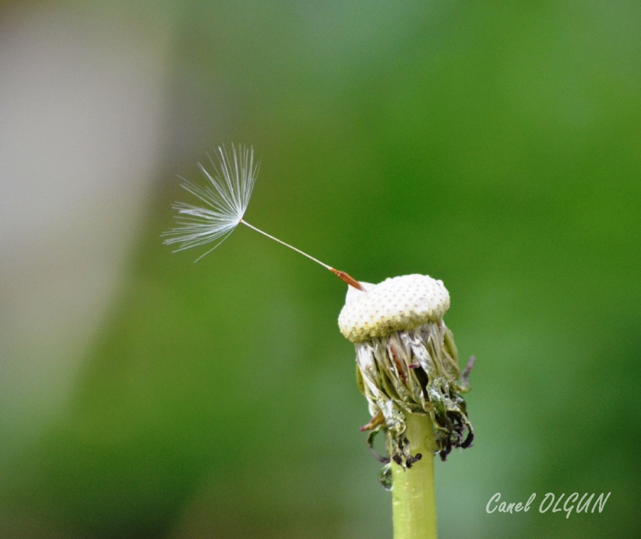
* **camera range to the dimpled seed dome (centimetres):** 6.8
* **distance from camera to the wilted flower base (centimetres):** 7.0
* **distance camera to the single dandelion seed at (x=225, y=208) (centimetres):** 8.9
